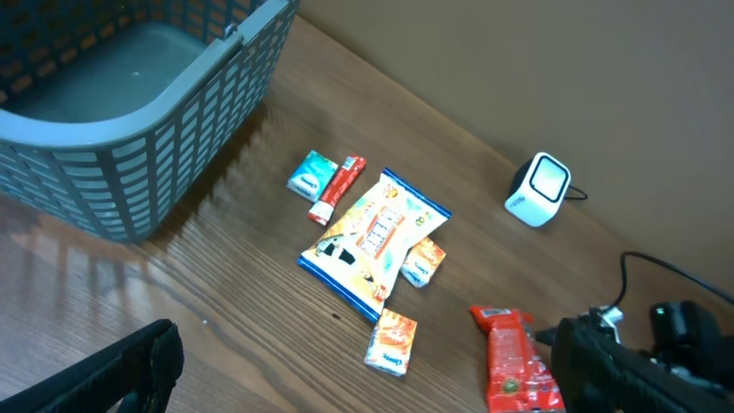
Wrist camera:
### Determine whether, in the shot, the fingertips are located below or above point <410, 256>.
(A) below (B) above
A

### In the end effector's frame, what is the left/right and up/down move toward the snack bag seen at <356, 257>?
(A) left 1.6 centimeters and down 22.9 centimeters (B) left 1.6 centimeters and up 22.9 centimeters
A

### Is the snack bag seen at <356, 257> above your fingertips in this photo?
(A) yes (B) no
A

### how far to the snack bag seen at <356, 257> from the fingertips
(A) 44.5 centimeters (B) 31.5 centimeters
A

